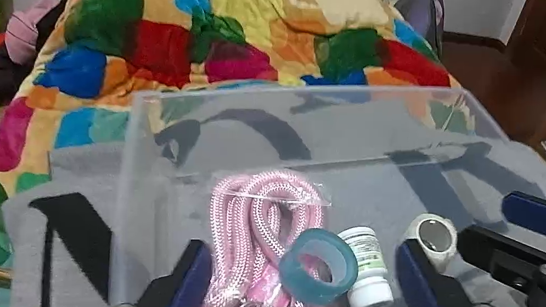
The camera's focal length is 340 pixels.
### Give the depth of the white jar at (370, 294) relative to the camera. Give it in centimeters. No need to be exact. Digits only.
17

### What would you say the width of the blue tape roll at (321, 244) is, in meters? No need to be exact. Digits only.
0.04

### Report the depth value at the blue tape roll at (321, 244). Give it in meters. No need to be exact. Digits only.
0.18

